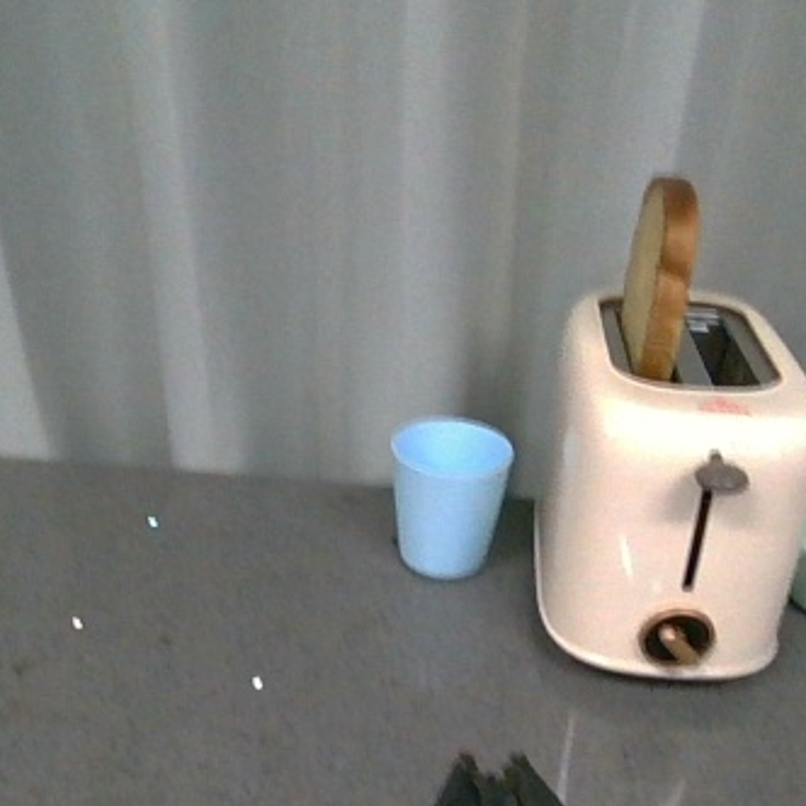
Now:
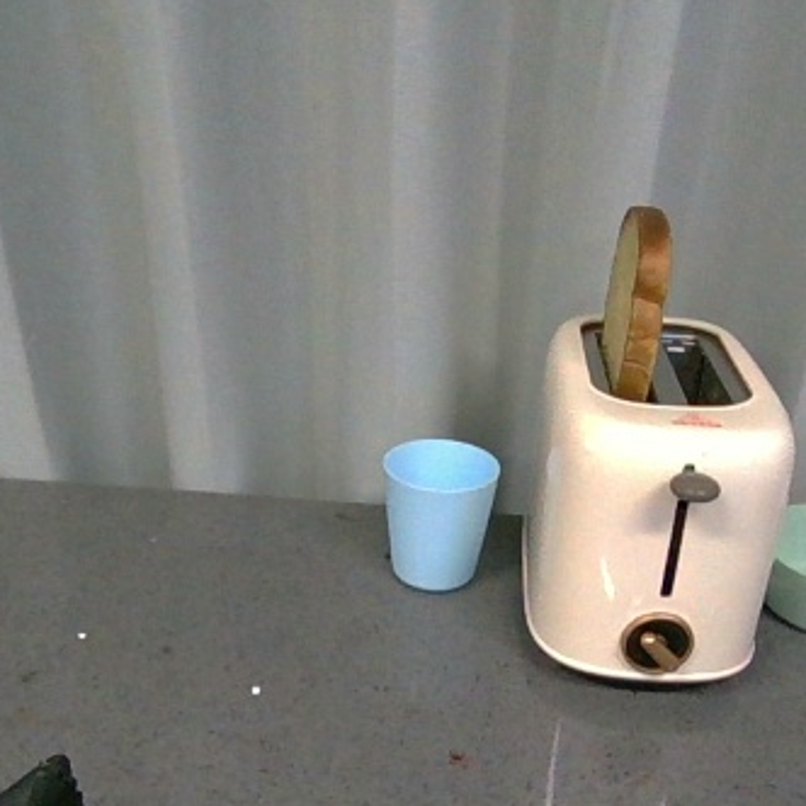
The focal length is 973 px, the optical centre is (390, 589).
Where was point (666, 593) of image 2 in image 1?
[687, 586]
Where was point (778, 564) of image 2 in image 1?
[804, 556]
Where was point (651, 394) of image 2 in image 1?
[674, 375]
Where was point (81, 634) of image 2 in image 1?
[77, 622]
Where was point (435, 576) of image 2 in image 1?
[445, 564]
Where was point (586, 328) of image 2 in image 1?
[605, 306]
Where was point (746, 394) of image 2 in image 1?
[774, 376]
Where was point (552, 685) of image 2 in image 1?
[566, 679]
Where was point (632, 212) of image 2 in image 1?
[656, 183]
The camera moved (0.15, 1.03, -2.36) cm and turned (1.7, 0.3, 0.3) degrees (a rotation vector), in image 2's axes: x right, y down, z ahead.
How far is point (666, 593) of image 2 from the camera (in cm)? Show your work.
Match in image 1: (687, 586)
Lens distortion: small
Corrected for the turn = (687, 586) rotated by (-1.7, -0.3, -0.3) degrees = (682, 613)
Shift in y = 613 - 593 = 20 px
Pixels from centre = 613 - 589 = 24 px
Depth = (focal length * move down - pixels from centre * move ahead) / shift = (973 * 1.03 - 24 * (-2.36)) / 20 = (1002.19 - (-56.64)) / 20 = 1058.83 / 20 = 52.9 cm
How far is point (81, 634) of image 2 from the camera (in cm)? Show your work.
Match in image 1: (77, 622)
Lens distortion: small
Corrected for the turn = (77, 622) rotated by (-1.7, -0.3, -0.3) degrees = (71, 653)
Shift in y = 653 - 634 = 19 px
Pixels from centre = 653 - 589 = 64 px
Depth = (focal length * move down - pixels from centre * move ahead) / shift = (973 * 1.03 - 64 * (-2.36)) / 19 = (1002.19 - (-151.04)) / 19 = 1153.23 / 19 = 60.7 cm
